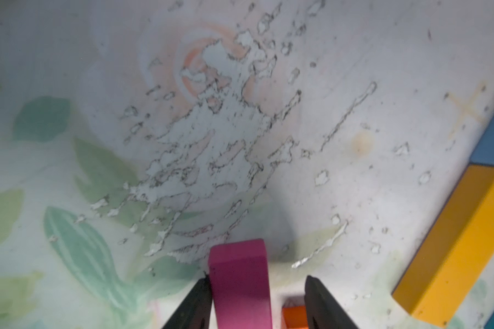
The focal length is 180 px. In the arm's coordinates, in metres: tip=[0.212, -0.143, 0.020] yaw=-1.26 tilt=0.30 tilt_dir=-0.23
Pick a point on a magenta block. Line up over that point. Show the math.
Magenta block: pixel (238, 274)
Going straight down, the gripper lands at: (258, 279)
Error right in the image ≈ -0.010 m
Error up in the image ≈ 0.007 m
Image right, in the arm's axes = (cos(yaw), sin(yaw)) = (cos(-1.26), sin(-1.26)) = (0.306, -0.952)
Image up, in the arm's axes = (-sin(yaw), cos(yaw)) = (0.952, 0.306)
Move = error right × image right + error up × image up = -0.010 × (0.306, -0.952) + 0.007 × (0.952, 0.306) = (0.004, 0.012) m
Target = tip + move = (0.212, -0.143) + (0.004, 0.012) = (0.216, -0.131) m
Length of the move = √(0.004² + 0.012²) = 0.013 m
Lined up already (within 0.02 m)? 0.013 < 0.02, so yes
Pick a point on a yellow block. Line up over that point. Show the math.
Yellow block: pixel (420, 290)
Going straight down, the gripper lands at: (258, 279)
Error right in the image ≈ 0.095 m
Error up in the image ≈ -0.016 m
Image right, in the arm's axes = (cos(yaw), sin(yaw)) = (cos(-1.26), sin(-1.26)) = (0.306, -0.952)
Image up, in the arm's axes = (-sin(yaw), cos(yaw)) = (0.952, 0.306)
Move = error right × image right + error up × image up = 0.095 × (0.306, -0.952) + (-0.016) × (0.952, 0.306) = (0.014, -0.095) m
Target = tip + move = (0.212, -0.143) + (0.014, -0.095) = (0.226, -0.238) m
Length of the move = √(0.014² + (-0.095)²) = 0.096 m
Lined up already (within 0.02 m)? 0.096 ≥ 0.02, so no
